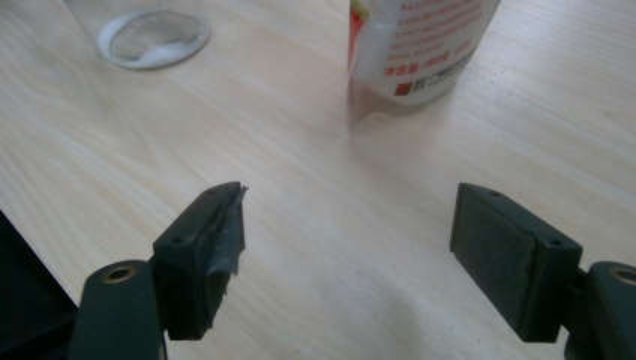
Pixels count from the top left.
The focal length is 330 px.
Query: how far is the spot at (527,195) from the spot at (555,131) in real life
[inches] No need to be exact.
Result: About 2 inches, straight-line.
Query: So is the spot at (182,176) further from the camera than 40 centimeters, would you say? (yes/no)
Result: no
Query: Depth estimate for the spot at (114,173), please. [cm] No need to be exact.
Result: About 18 centimeters from the camera.
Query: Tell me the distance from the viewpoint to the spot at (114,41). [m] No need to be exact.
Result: That's 0.21 meters.
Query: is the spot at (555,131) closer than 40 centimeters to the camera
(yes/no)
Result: yes
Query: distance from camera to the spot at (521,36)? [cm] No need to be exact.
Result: Estimated at 24 centimeters.
